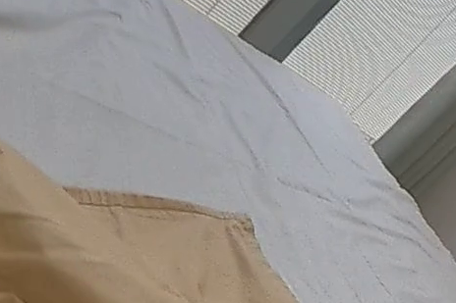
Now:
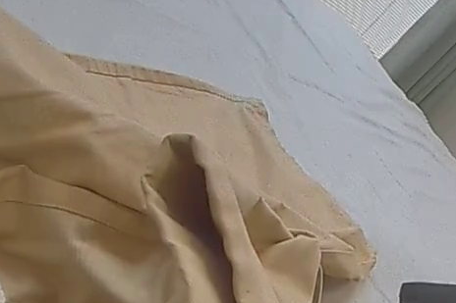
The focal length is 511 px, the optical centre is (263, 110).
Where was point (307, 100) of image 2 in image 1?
[297, 204]
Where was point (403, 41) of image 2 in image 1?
[400, 124]
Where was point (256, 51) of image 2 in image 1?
[248, 155]
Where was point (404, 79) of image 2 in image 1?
[398, 164]
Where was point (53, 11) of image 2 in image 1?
[50, 136]
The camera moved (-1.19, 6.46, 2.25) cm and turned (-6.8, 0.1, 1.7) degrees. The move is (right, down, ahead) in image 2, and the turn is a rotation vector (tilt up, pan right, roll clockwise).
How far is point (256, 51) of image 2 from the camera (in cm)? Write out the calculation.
Same point in image 1: (248, 155)
Lens distortion: small
With the camera's turn undone = (248, 155) rotated by (6.8, -0.1, -1.7) degrees = (248, 95)
Shift in y = 95 - 51 = 44 px
Pixels from centre = 95 - 110 = -15 px
Depth = (focal length * move down - pixels from centre * move ahead) / shift = (511 * 6.46 - (-15) * 2.25) / 44 = (3301.06 - (-33.75)) / 44 = 3334.81 / 44 = 75.8 cm
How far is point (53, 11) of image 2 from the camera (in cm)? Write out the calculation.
Same point in image 1: (50, 136)
Lens distortion: too large to triangulate
Depth: about 43.4 cm
